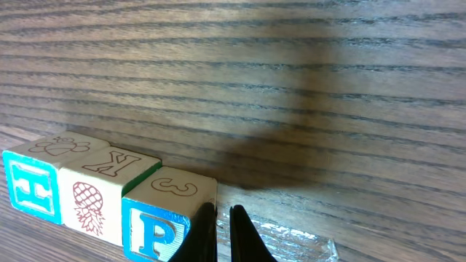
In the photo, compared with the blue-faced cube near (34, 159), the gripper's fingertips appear lower.
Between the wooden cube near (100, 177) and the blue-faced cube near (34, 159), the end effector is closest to the wooden cube.
